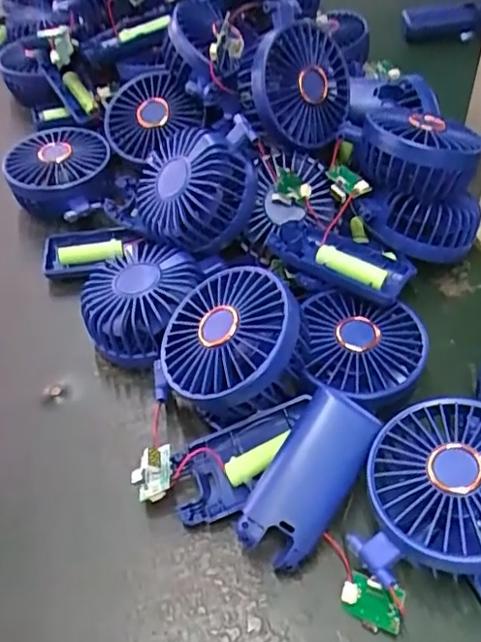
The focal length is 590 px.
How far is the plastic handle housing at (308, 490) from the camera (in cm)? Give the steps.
Opposite edges: (370, 414), (274, 568)
Actual span ≈ 9.7 cm
Span in pixels = √((370 − 274)² + (568 − 414)²) = 181 px
Distance = focal length × actual span / span in pixels = 590 × 9.7 / 181 = 31.6 cm
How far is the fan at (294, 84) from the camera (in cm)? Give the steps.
Opposite edges: (305, 18), (305, 151)
Actual span ≈ 10.2 cm
Span in pixels = 151 − 18 = 133 px
Distance = focal length × actual span / span in pixels = 590 × 10.2 / 133 = 45.2 cm
